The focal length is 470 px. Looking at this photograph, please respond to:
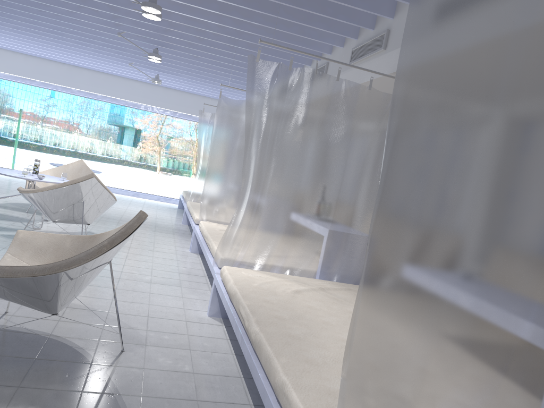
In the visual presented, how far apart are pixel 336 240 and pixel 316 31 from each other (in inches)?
88.2

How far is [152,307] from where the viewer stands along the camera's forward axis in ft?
10.8

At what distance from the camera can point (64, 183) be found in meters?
4.35

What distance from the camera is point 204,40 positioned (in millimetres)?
5739

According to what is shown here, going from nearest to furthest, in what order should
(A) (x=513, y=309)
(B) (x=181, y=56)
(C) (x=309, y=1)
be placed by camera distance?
(A) (x=513, y=309) < (C) (x=309, y=1) < (B) (x=181, y=56)

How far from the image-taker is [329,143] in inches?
137

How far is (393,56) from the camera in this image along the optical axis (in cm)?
357

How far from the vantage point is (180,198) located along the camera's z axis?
926 cm

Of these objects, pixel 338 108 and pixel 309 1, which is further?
pixel 309 1

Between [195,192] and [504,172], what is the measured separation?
663 cm

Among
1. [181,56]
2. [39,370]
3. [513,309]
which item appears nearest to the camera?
[513,309]

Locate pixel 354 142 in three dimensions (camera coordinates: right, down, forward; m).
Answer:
(0.60, -0.46, 3.47)

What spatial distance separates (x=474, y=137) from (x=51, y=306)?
194 centimetres

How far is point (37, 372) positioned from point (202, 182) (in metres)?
5.69

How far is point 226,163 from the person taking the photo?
5.52 metres

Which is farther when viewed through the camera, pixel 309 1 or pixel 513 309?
pixel 309 1

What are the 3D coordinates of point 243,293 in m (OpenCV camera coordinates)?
(-0.16, 0.50, 2.61)

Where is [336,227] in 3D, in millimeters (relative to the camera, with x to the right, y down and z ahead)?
(479, 177, 3522)

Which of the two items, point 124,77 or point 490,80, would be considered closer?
point 490,80

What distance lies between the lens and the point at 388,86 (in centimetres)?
401

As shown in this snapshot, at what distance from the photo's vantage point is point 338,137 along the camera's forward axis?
11.3 ft

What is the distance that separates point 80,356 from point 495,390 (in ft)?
6.21

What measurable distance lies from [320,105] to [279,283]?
1.34m
